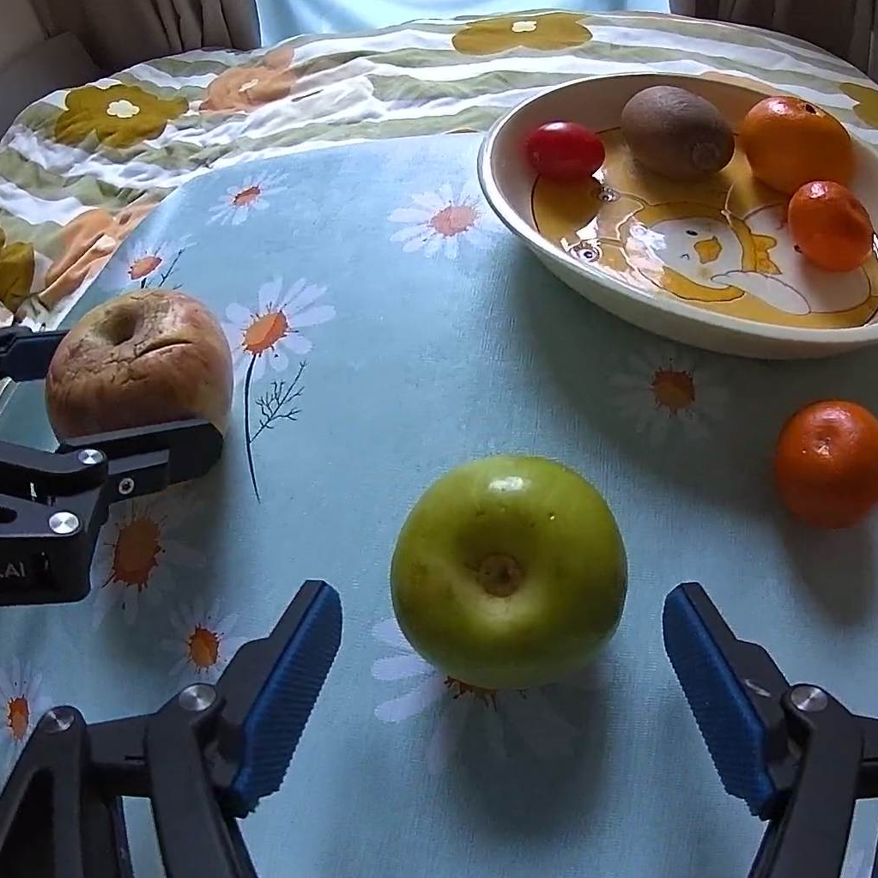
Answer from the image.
To widen the gap between the green apple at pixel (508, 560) and the kiwi, which way in the picture should the green apple be slid, left or right? Answer in JSON. -> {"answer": "left"}
Suppose a person claims the kiwi is farther from the lens than the green apple. Is that person right or wrong? Answer in JSON. -> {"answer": "right"}
If a robot told to pick up whichever of the kiwi or the green apple is on the right grabbed the wrong one, which did it grab? Answer in JSON. -> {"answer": "the green apple"}
With +z pointing forward from the camera, does the green apple have the greater z coordinate compared with the kiwi? Answer in JSON. -> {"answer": "no"}
